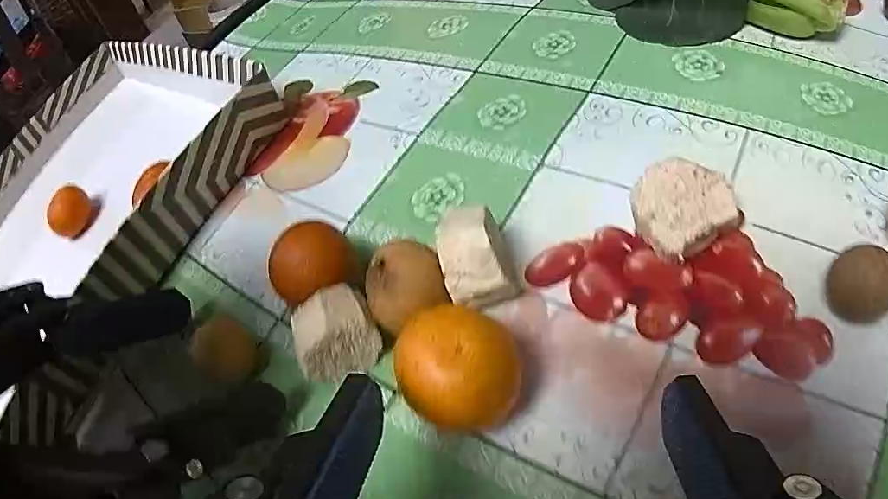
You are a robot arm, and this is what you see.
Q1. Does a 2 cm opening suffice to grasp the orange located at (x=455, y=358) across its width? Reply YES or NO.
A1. NO

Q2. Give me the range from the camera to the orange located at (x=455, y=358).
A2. 12 cm

